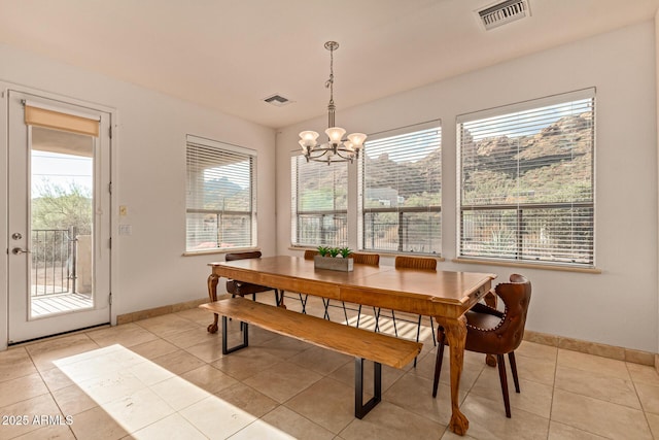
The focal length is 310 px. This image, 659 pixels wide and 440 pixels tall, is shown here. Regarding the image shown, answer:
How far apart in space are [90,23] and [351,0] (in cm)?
227

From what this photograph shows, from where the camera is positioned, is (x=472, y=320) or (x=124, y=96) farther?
(x=124, y=96)

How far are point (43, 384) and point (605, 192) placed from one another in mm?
5044

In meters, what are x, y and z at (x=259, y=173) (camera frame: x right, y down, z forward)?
(-1.23, -0.82, 5.46)

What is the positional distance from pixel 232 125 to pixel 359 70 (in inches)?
96.8

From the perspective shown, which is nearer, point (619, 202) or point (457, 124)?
point (619, 202)

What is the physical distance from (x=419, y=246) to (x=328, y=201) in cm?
168

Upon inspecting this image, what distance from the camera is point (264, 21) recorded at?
2646 mm

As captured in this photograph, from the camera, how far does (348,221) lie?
471cm

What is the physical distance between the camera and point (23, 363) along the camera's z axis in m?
2.73

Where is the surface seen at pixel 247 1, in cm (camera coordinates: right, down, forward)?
(-64, -172, 242)

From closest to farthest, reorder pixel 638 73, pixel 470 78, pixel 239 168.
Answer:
1. pixel 638 73
2. pixel 470 78
3. pixel 239 168

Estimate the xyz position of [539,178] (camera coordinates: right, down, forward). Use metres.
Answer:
(2.17, -0.43, 3.18)

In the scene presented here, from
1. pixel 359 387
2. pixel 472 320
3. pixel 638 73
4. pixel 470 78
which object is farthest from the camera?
pixel 470 78

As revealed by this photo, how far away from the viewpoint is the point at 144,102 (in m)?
4.00

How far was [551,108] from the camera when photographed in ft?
10.3

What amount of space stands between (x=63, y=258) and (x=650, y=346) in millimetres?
5856

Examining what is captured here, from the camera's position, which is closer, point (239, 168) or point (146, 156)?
point (146, 156)

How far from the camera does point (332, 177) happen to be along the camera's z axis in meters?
4.98

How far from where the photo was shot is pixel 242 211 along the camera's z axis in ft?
17.2

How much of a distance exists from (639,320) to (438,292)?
7.35 feet

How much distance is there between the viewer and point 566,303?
3035mm

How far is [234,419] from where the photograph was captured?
1959 mm
